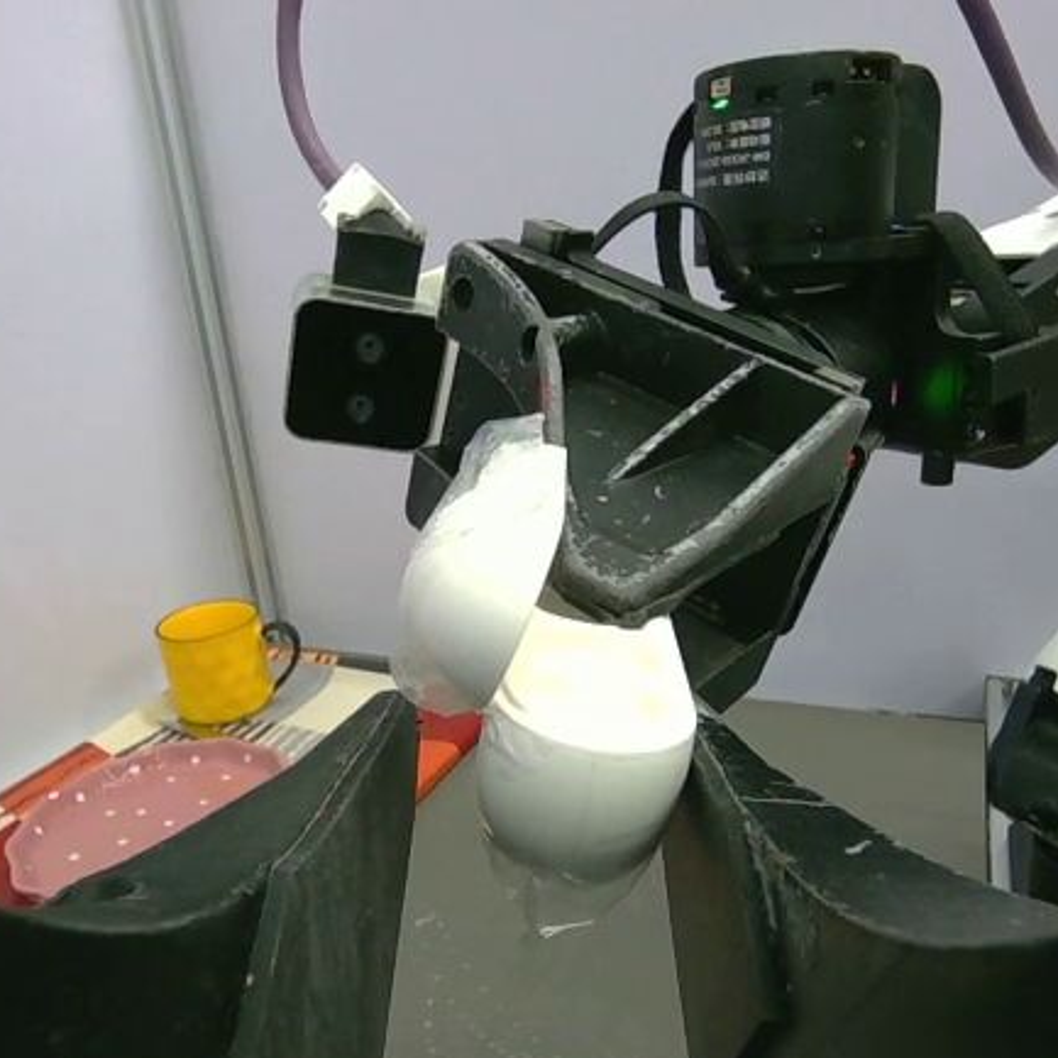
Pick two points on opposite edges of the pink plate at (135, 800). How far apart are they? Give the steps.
Real size ≈ 18.1 cm
Edges: (10, 863), (248, 744)
Size in the image = √((248 - 10)² + (863 - 744)²) = 266 px
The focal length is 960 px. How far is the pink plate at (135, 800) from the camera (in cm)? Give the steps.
Depth = focal length · real size / size in the image = 960 · 18.1 / 266 = 65.3 cm
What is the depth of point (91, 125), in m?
0.82
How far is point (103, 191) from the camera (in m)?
0.83
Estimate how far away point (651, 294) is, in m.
0.21
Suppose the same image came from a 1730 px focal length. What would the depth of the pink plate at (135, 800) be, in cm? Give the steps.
Depth = focal length · real size / size in the image = 1730 · 18.1 / 266 = 117.7 cm
